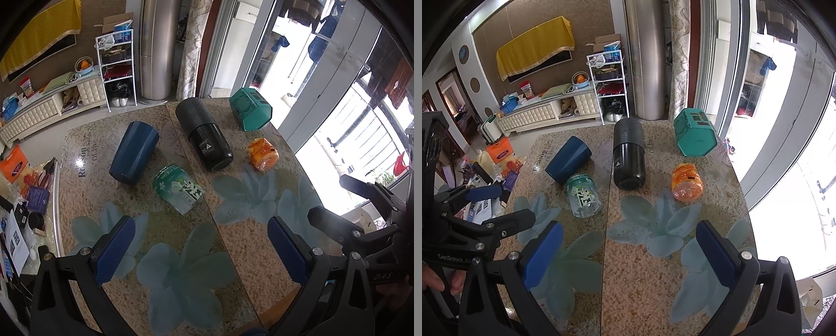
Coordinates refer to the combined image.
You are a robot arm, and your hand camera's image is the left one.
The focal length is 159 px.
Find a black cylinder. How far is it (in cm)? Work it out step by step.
Pixel: (204, 137)
Opposite edges: (189, 142), (218, 125)
Apparent span = sqrt((218 - 189)^2 + (142 - 125)^2) = 34 px
Real span: about 7.1 cm
Distance from the camera = focal length * real span / apparent span = 159 * 7.1 / 34 = 33.2 cm
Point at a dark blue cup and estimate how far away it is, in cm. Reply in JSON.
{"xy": [134, 153], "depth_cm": 28.2}
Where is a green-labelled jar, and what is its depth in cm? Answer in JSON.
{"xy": [179, 188], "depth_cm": 25.6}
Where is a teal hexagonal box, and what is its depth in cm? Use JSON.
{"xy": [250, 109], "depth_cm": 38.0}
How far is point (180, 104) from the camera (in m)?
0.356
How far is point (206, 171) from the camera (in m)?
0.356
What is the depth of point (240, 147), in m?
0.413
